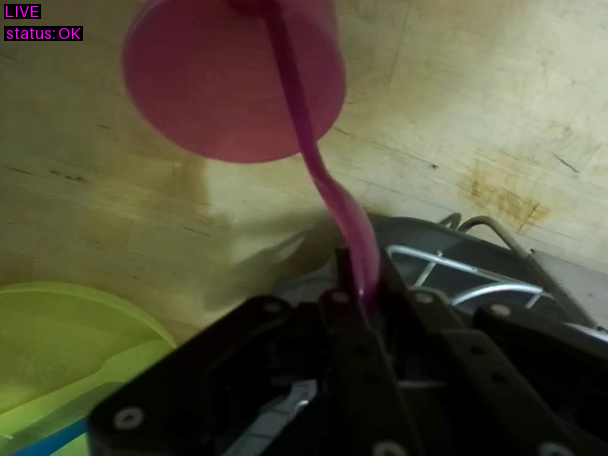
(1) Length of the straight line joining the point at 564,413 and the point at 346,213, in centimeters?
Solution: 8.0cm
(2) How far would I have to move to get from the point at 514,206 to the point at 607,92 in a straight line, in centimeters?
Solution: 7.8cm
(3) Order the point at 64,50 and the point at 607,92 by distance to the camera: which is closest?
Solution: the point at 64,50
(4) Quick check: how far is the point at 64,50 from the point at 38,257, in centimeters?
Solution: 12.8cm
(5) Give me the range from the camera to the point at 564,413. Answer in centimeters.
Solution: 11.2cm
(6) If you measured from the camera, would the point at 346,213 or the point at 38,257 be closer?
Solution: the point at 346,213
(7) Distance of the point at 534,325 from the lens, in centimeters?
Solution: 11.8cm
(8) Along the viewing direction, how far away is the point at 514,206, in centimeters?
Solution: 30.3cm
